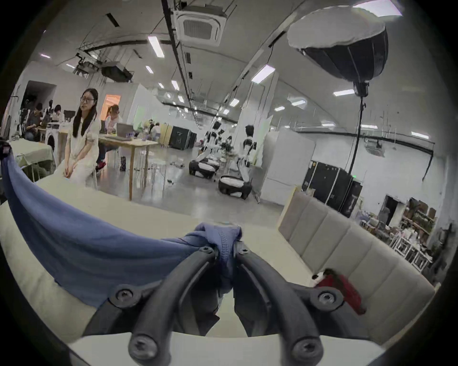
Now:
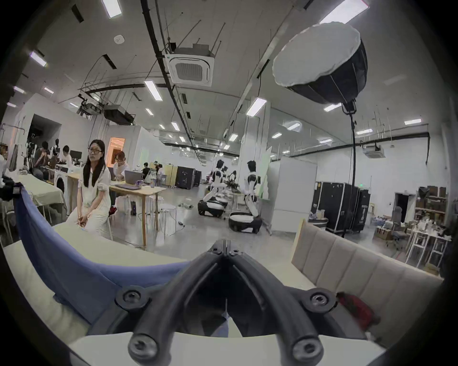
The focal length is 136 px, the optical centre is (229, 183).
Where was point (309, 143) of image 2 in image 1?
[311, 123]
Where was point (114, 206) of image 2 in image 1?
[103, 160]
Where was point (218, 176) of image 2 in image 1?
[213, 137]
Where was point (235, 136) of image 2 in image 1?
[237, 101]
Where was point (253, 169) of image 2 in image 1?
[250, 134]
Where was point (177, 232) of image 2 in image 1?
[165, 189]
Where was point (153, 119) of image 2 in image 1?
[153, 77]
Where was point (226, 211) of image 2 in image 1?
[217, 173]
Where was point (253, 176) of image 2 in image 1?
[249, 141]
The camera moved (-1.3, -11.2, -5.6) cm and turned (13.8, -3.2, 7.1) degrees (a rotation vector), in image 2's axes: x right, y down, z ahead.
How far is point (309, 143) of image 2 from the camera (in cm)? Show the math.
In image 1: (311, 123)
Lens distortion: too large to triangulate
Depth ≈ 710.1 cm
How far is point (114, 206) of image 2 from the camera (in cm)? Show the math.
In image 1: (103, 160)
Lens distortion: too large to triangulate
Depth ≈ 184.6 cm
